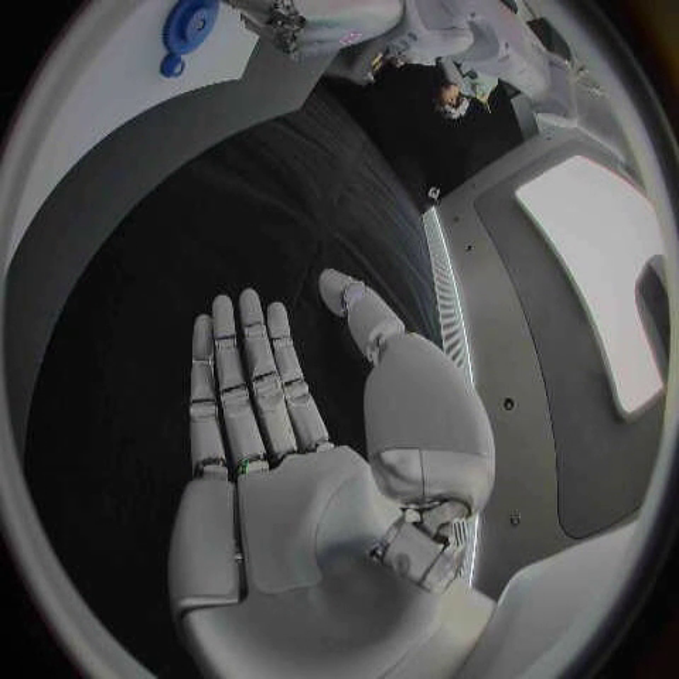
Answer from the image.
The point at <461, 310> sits 169.2 cm from the camera.
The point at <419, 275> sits 173.0 cm from the camera.
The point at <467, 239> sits 188.4 cm from the camera.
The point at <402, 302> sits 130.9 cm from the camera.
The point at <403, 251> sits 160.1 cm from the camera.
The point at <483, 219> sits 173.2 cm from the camera.
